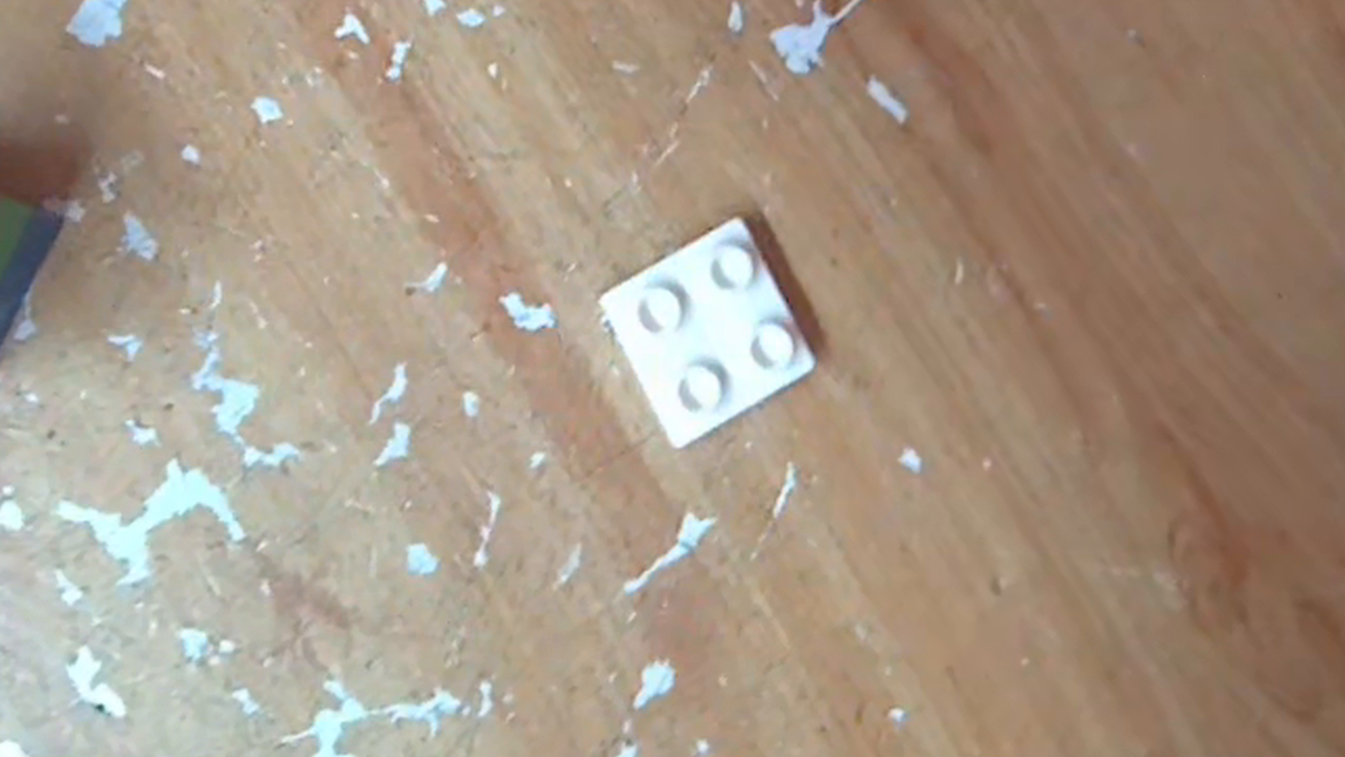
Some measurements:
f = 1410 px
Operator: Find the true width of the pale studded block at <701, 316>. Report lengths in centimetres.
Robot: 3.3 cm
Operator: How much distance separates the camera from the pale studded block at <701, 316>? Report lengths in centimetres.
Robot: 27.8 cm
